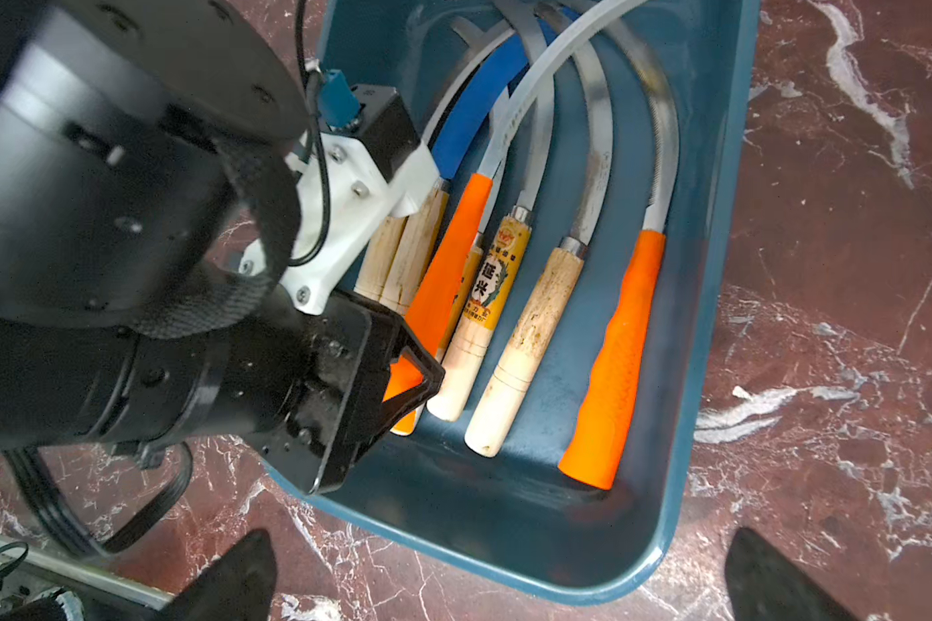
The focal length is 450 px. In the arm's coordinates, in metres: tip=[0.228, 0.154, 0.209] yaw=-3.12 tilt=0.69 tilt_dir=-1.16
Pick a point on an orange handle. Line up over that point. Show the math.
Orange handle: at (595, 452)
Where the gripper would land: (591, 439)
Error right in the image ≈ 0.002 m
Error up in the image ≈ -0.006 m
Image right, in the arm's axes = (cos(yaw), sin(yaw)) = (cos(-3.12), sin(-3.12)) = (-1.000, -0.022)
Image up, in the arm's axes = (-sin(yaw), cos(yaw)) = (0.022, -1.000)
Move = error right · image right + error up · image up = 0.002 · (-1.000, -0.022) + (-0.006) · (0.022, -1.000) = (-0.002, 0.006) m
New position = tip + move = (0.228, 0.154) + (-0.002, 0.006) = (0.226, 0.160) m
Distance to move = √((-0.002)² + 0.006²) = 0.006 m
Lined up before the move (within 0.02 m)? 0.006 < 0.02, so yes
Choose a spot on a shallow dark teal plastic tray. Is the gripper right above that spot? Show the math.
Shallow dark teal plastic tray: at (568, 541)
Where the gripper would land: (591, 439)
Error right in the image ≈ -0.012 m
Error up in the image ≈ -0.050 m
Image right, in the arm's axes = (cos(yaw), sin(yaw)) = (cos(-3.12), sin(-3.12)) = (-1.000, -0.022)
Image up, in the arm's axes = (-sin(yaw), cos(yaw)) = (0.022, -1.000)
Move = error right · image right + error up · image up = -0.012 · (-1.000, -0.022) + (-0.050) · (0.022, -1.000) = (0.011, 0.050) m
New position = tip + move = (0.228, 0.154) + (0.011, 0.050) = (0.239, 0.204) m
Distance to move = √(0.011² + 0.050²) = 0.051 m
Lined up (within 0.02 m)? 0.051 ≥ 0.02, so no
